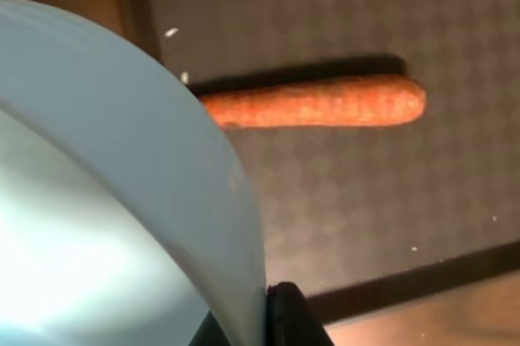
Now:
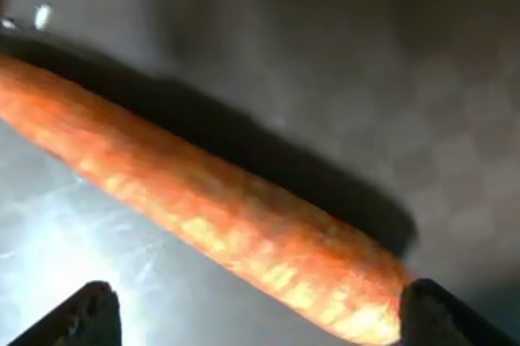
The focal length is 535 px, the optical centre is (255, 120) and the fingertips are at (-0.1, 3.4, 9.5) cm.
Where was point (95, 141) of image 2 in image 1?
[242, 106]
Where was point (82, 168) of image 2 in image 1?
[244, 120]
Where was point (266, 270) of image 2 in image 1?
[344, 111]
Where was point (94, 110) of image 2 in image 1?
[233, 96]
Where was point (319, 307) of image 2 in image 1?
[377, 113]
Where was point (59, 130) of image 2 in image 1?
[226, 111]
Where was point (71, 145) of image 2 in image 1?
[234, 114]
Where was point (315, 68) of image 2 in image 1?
[305, 22]
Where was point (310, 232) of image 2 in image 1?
[350, 83]
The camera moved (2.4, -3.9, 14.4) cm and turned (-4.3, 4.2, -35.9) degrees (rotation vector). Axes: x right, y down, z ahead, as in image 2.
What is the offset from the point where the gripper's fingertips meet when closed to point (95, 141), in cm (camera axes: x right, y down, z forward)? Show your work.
Match in image 1: (242, 106)
Lens distortion: small
With the camera's turn undone = (242, 106) rotated by (4.3, -4.2, 35.9) degrees = (228, 51)
Disparity in x = 228 − 95 = 133 px
Pixels from centre = 228 − 255 = -27 px
Depth = (focal length × move right − pixels from centre × move ahead) / disparity = (535 × 2.4 − (-27) × 14.4) / 133 = (1284 − (-388.8)) / 133 = 1672.8 / 133 = 12.6 cm
Right of the camera = (x − centre x) × depth / focal length = (95 − 255) × 12.6 / 535 = -3.8 cm
Down from the camera = (y − centre y) × depth / focal length = (141 − 120) × 12.6 / 535 = 0.5 cm
Offset = (right, down, depth) − fingertips = (-3.8, 0.5, 12.6) − (-0.1, 3.4, 9.5) = (-3.7, -2.9, 3.1) cm
Between the fingers? no
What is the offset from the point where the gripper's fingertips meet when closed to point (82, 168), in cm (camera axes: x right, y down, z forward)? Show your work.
Match in image 1: (244, 120)
Lens distortion: small
With the camera's turn undone = (244, 120) rotated by (4.3, -4.2, 35.9) degrees = (221, 64)
Disparity in x = 221 − 82 = 139 px
Pixels from centre = 221 − 255 = -34 px
Depth = (focal length × move right − pixels from centre × move ahead) / disparity = (535 × 2.4 − (-34) × 14.4) / 139 = (1284 − (-489.6)) / 139 = 1773.6 / 139 = 12.8 cm
Right of the camera = (x − centre x) × depth / focal length = (82 − 255) × 12.8 / 535 = -4.1 cm
Down from the camera = (y − centre y) × depth / focal length = (168 − 120) × 12.8 / 535 = 1.1 cm
Offset = (right, down, depth) − fingertips = (-4.1, 1.1, 12.8) − (-0.1, 3.4, 9.5) = (-4.0, -2.3, 3.3) cm
Between the fingers? no
